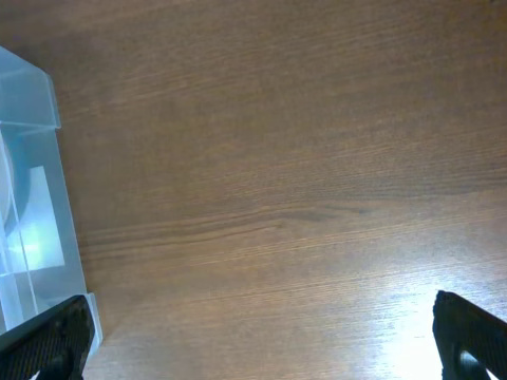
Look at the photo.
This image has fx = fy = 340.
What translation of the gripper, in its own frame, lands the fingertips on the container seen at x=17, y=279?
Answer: Left 8.1 inches, down 4.8 inches and forward 6.4 inches.
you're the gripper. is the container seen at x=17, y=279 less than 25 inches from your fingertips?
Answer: Yes.
